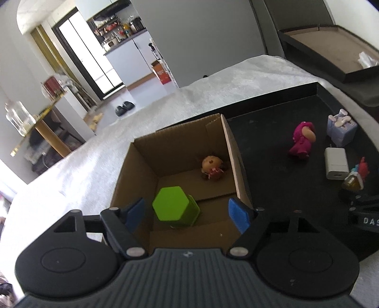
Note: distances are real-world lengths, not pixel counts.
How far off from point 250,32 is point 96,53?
7.909 ft

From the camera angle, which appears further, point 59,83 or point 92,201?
point 59,83

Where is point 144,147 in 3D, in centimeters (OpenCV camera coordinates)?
(-6.8, -1.6, 27.3)

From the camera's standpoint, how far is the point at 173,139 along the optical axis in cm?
26.0

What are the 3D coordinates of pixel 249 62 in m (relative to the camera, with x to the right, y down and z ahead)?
(0.206, -0.317, 0.499)

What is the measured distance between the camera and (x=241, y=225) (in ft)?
0.34

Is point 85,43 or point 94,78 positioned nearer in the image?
point 85,43

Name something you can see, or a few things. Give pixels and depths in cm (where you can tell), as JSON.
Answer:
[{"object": "glass jar", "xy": [17, 117]}, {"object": "cardboard box", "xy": [140, 170], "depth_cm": 27.0}, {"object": "small brown doll", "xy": [211, 167], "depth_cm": 25.6}, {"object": "green hexagonal block", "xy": [174, 207], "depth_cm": 20.9}, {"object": "white cloth", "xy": [78, 165], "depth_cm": 55.3}]

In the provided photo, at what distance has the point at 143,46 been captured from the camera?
200.8cm

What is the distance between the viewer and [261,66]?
455 mm

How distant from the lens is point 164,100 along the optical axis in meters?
0.57

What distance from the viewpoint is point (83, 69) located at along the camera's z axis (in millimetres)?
2348

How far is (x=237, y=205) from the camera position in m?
0.11

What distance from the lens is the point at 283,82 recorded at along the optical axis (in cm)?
36.4

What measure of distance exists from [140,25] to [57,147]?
214.3cm

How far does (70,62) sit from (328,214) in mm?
3412

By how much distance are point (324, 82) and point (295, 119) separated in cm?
16.0

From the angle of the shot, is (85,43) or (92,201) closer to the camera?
(92,201)
